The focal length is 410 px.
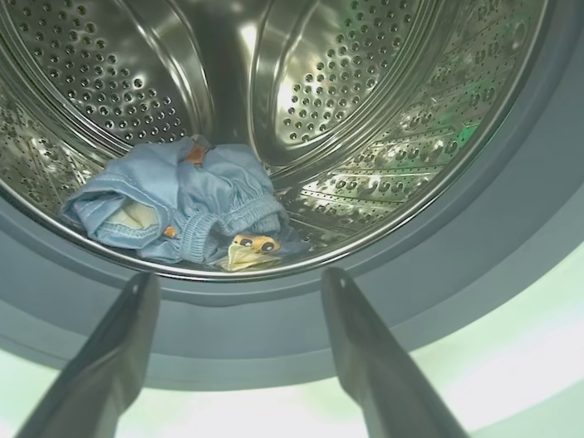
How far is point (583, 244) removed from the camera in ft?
0.643

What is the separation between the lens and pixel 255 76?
42.7cm

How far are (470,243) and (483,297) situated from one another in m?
0.027

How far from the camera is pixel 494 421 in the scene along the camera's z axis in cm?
26.1

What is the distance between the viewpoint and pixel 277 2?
0.386 metres

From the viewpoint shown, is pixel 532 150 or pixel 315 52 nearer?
pixel 532 150

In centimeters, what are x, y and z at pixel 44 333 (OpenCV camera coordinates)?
(-11.2, 5.2, 17.4)

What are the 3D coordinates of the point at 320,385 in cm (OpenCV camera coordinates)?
(1.6, 9.5, 23.8)

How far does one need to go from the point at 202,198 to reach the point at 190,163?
0.090 ft

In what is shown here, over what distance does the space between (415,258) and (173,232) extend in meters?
0.142

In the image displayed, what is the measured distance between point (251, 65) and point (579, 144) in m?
0.323

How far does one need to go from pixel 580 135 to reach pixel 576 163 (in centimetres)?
1.1

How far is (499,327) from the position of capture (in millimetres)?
228

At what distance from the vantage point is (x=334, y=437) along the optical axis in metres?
0.266

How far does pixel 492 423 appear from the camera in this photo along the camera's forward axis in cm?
26.2

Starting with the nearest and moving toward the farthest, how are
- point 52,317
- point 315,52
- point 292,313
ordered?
point 52,317 → point 292,313 → point 315,52

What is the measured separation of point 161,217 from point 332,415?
0.159 metres

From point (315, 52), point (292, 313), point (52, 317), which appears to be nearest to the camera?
point (52, 317)

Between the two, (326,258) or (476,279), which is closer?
(476,279)

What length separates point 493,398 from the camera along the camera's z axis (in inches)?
9.98

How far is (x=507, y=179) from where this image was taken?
0.204 m

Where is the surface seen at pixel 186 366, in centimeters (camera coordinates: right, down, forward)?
(-5.5, 7.7, 21.0)

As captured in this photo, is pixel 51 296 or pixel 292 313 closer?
pixel 51 296
